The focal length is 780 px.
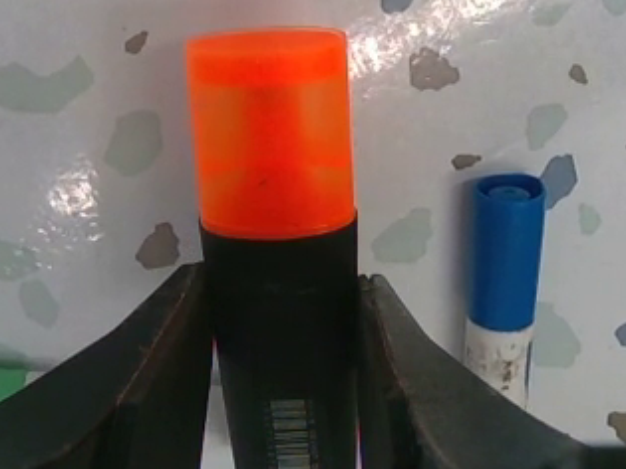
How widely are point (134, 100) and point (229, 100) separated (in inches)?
1.41

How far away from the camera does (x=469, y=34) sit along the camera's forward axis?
0.498ft

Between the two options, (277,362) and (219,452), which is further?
(219,452)

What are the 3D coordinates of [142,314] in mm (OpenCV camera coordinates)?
(-25, 12, 116)

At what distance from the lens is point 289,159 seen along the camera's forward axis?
4.85 inches

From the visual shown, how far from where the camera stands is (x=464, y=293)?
17.9 cm

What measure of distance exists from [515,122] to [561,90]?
0.012 m

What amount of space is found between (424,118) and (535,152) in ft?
0.088

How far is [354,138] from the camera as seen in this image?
15.8 centimetres

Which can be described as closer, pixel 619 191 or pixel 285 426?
pixel 285 426

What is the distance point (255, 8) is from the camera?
143mm

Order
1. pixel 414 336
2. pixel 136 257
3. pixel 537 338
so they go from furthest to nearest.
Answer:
pixel 537 338, pixel 136 257, pixel 414 336

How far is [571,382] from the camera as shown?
196 millimetres

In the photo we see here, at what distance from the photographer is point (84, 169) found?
0.153 metres

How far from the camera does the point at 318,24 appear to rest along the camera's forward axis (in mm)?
146

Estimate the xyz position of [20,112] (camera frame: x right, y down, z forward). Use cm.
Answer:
(-5.5, -2.3, 14.6)

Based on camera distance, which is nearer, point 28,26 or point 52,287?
point 28,26

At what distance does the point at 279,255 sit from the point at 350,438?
46 millimetres

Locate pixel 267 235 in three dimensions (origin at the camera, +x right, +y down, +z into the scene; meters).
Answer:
(-0.007, 0.000, 0.128)

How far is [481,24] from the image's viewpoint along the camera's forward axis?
5.95 inches

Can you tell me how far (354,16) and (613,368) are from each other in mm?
112

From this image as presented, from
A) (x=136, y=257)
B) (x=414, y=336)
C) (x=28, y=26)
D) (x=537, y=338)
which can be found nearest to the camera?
(x=414, y=336)
